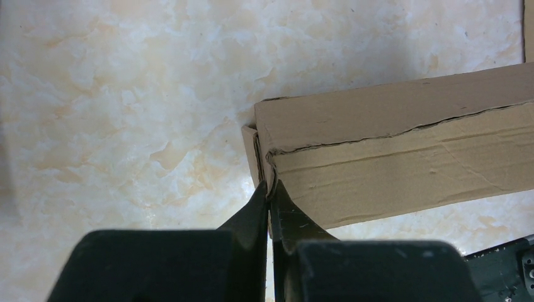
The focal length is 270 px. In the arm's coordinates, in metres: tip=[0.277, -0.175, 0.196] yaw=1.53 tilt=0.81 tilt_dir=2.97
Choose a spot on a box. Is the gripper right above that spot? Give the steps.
Box: pixel (381, 151)
Where the gripper would land: (251, 156)
Gap right in the picture ≈ 0.062 m
Gap up in the picture ≈ 0.020 m
Picture right, in the arm's axes = (cos(yaw), sin(yaw)) = (cos(1.53), sin(1.53)) = (0.041, 0.999)
Picture up, in the arm's axes = (-sin(yaw), cos(yaw)) = (-0.999, 0.041)
Move = gap right × picture right + gap up × picture up = 0.062 × (0.041, 0.999) + 0.020 × (-0.999, 0.041) = (-0.017, 0.063) m
New position = tip + move = (0.277, -0.175) + (-0.017, 0.063) = (0.260, -0.112) m
Distance to move = √((-0.017)² + 0.063²) = 0.065 m
Lined up (within 0.02 m)? 0.065 ≥ 0.02, so no
